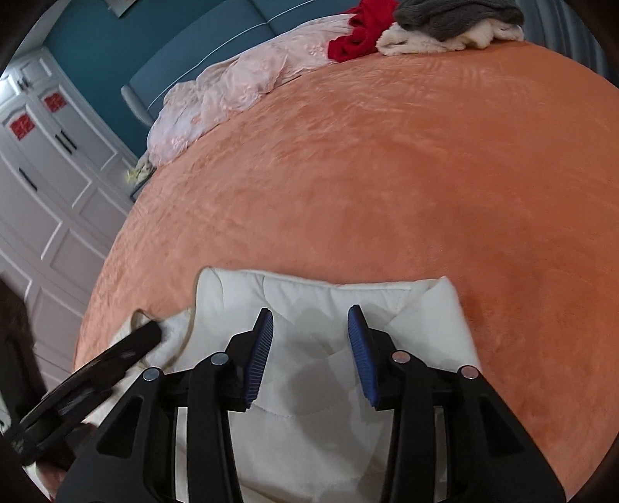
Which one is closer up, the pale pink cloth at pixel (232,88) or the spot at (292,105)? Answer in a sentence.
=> In this photo, of the pale pink cloth at pixel (232,88) and the spot at (292,105), the one closer to the camera is the spot at (292,105).
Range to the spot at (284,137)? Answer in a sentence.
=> The distance between the lens and the spot at (284,137) is 366 millimetres.
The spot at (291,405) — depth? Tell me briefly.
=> The depth of the spot at (291,405) is 116 millimetres.
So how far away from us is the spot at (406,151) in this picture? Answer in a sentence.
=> The spot at (406,151) appears at a camera distance of 209 millimetres.
